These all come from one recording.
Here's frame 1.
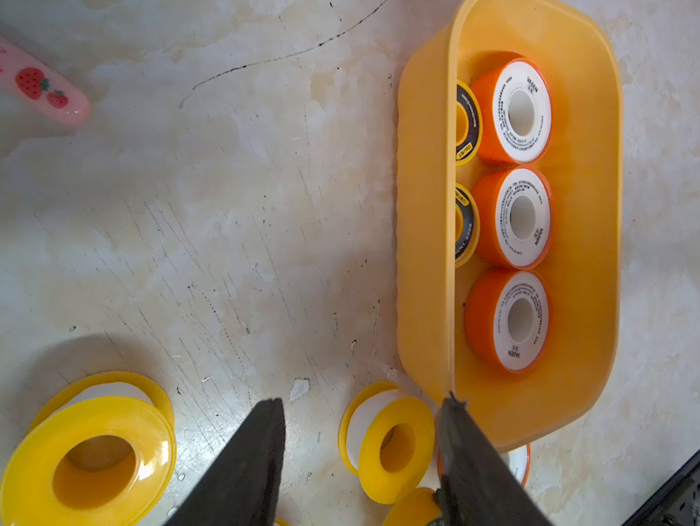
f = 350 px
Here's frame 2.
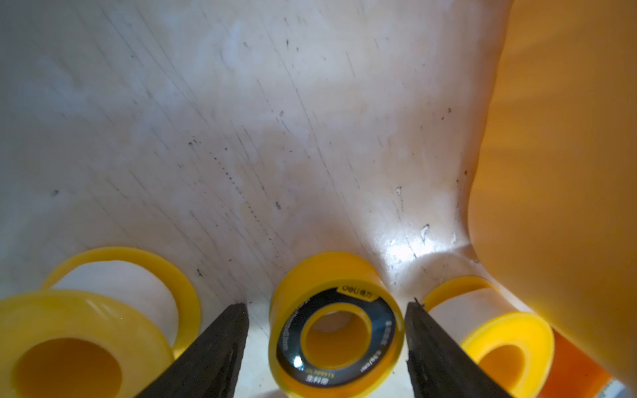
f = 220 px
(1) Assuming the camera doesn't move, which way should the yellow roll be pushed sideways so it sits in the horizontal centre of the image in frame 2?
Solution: left
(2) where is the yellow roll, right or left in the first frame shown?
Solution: left
